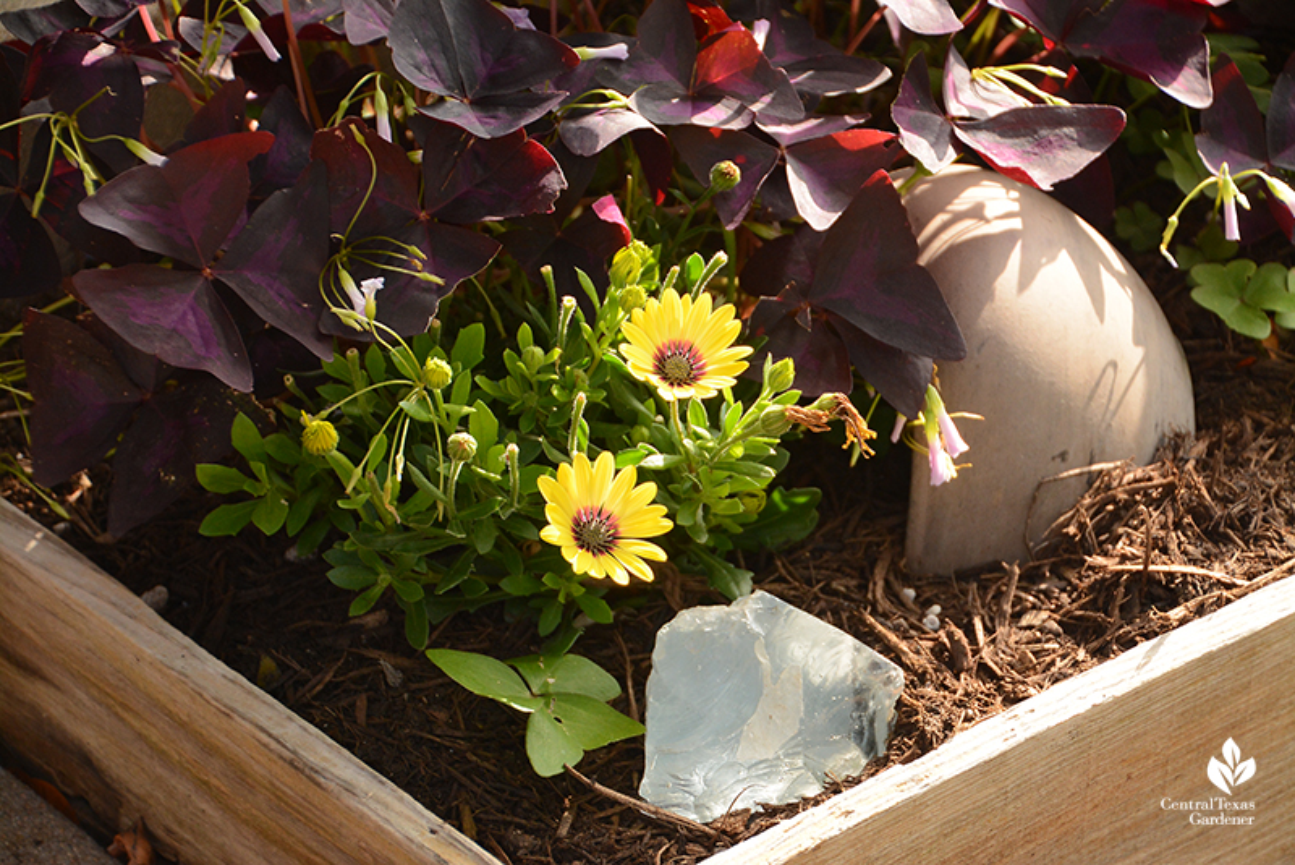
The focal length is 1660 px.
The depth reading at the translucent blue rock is 63.3 cm.
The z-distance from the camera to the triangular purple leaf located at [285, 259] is 60.2 cm.
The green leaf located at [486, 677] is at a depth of 60.7 cm.
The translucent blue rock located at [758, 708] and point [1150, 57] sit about 32.6 cm from each other.
